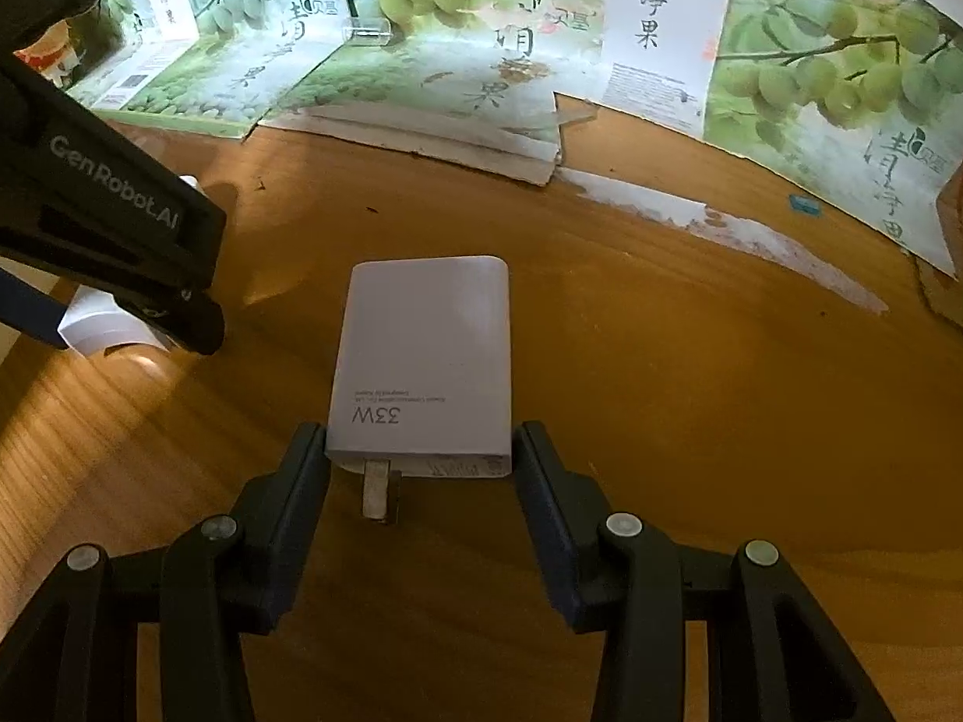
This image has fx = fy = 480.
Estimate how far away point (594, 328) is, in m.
0.144
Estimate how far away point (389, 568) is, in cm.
11.5
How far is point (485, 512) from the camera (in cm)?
12.0
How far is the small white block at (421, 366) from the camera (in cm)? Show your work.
Real size ≈ 4.3 cm
Edges: (336, 366), (509, 366)
Size in pixels = 509 - 336 = 173 px
Distance from the camera = focal length × real size / size in pixels = 480 × 4.3 / 173 = 11.9 cm
